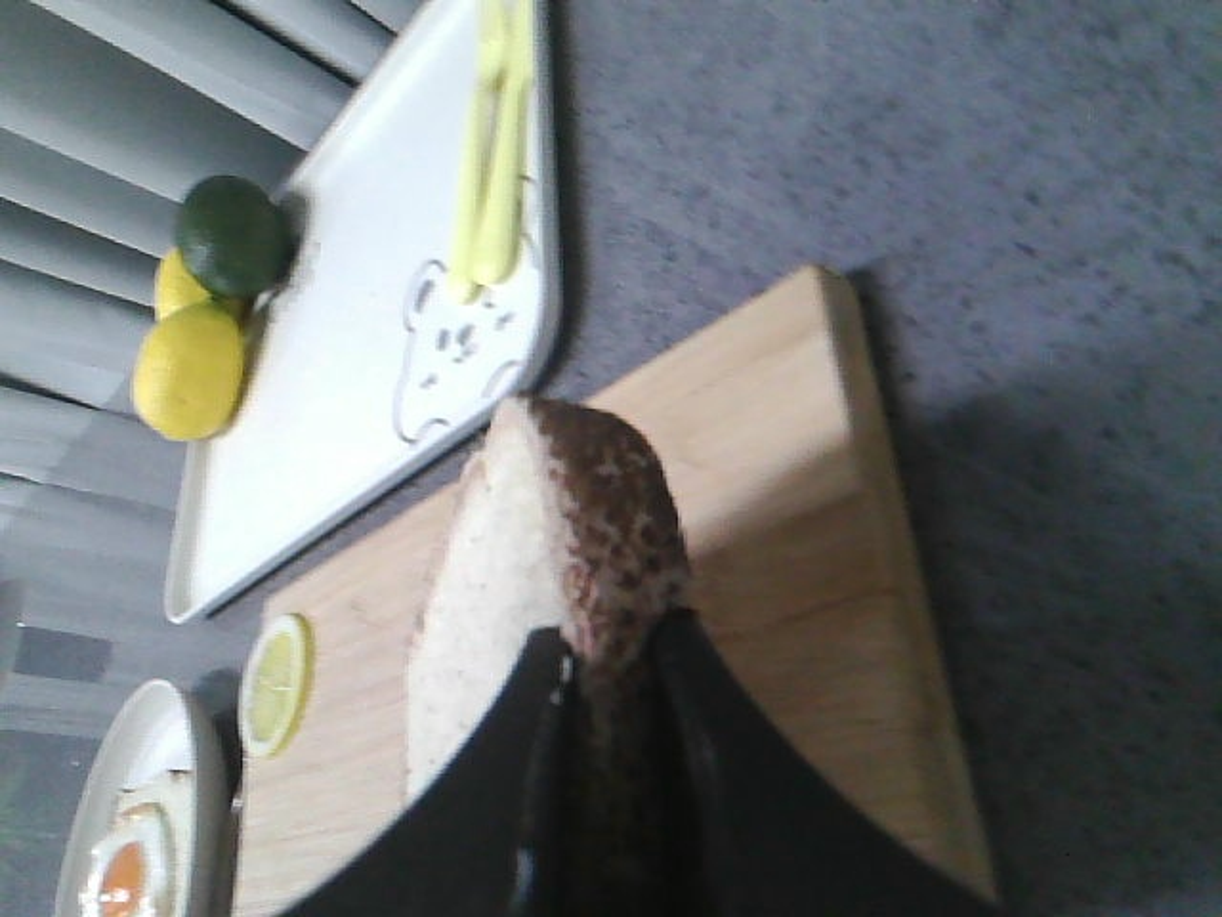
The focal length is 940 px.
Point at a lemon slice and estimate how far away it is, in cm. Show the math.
Pixel: (277, 677)
Edge pixels: (258, 755), (293, 615)
Size in pixels = √((293 − 258)² + (755 − 615)²) = 144 px
True size ≈ 5.8 cm
Depth = focal length × true size / size in pixels = 940 × 5.8 / 144 = 37.9 cm
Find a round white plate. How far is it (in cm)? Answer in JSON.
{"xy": [159, 734], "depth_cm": 51.0}
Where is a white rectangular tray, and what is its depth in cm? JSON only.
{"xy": [375, 373], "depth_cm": 45.7}
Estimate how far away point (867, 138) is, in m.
0.257
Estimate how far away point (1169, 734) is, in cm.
15.9
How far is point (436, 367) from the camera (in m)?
0.409
